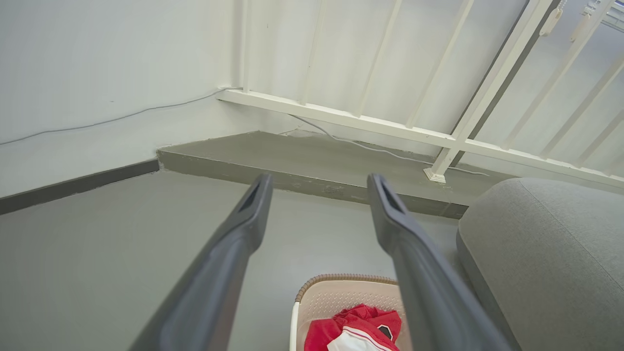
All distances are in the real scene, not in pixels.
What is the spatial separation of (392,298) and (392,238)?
0.489 meters

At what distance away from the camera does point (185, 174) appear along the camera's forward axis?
0.768 m

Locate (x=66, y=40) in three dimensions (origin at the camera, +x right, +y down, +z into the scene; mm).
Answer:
(-496, -258, 455)

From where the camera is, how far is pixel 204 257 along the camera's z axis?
0.069 metres

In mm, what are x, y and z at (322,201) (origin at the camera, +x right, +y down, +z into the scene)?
(42, 116, 800)

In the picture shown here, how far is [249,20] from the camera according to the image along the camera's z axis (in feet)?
2.157

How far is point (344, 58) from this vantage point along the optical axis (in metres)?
0.912

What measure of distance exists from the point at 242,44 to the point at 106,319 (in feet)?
2.372

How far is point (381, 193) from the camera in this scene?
90 millimetres

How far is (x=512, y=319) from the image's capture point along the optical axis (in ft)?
1.536

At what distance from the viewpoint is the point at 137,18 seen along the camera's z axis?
516 mm

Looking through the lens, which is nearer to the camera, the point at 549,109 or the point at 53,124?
the point at 53,124

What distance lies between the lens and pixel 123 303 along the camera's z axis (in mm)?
449

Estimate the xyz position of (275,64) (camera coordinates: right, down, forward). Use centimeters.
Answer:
(-12.2, -35.9, 82.8)

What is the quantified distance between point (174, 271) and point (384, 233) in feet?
1.926

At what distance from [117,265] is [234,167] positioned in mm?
380

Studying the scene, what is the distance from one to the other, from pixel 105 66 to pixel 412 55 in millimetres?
960

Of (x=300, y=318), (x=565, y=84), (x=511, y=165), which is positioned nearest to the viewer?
(x=300, y=318)

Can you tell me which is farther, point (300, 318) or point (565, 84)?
point (565, 84)

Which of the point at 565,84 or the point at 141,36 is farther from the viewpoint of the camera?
the point at 565,84

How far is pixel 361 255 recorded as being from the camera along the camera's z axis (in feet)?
2.174

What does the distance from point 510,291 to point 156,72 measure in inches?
38.33

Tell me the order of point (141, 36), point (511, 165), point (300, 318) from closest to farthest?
point (300, 318) → point (141, 36) → point (511, 165)
